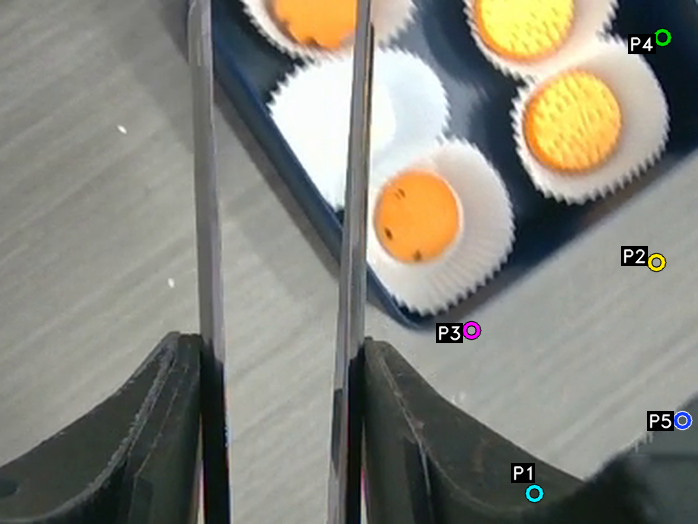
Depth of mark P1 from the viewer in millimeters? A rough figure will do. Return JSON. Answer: {"value_mm": 70}
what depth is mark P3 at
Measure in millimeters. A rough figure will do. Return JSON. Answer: {"value_mm": 370}
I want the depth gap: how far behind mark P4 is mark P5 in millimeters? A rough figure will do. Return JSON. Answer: {"value_mm": 67}
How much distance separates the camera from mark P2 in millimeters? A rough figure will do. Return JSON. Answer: {"value_mm": 391}
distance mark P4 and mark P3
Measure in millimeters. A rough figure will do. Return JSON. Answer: {"value_mm": 163}
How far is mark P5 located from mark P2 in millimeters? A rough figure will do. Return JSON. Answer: {"value_mm": 90}
